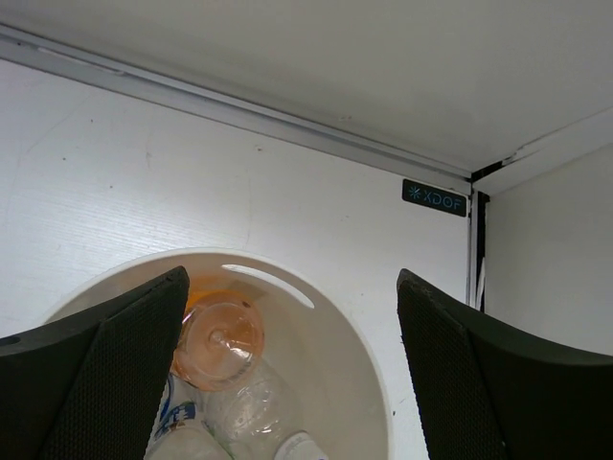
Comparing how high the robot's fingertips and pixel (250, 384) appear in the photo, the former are higher.
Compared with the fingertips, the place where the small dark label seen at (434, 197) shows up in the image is higher.
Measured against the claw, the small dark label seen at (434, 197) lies right.
